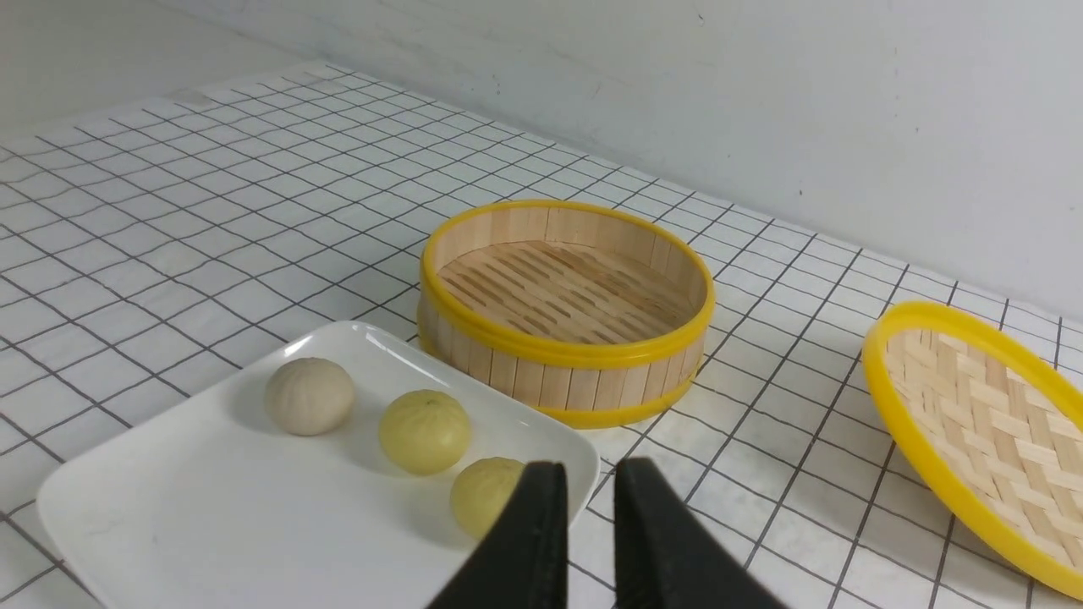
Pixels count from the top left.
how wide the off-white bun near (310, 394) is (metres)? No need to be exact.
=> 0.05
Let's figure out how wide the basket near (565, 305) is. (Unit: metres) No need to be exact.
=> 0.22
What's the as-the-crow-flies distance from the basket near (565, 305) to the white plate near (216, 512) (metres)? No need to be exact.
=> 0.28
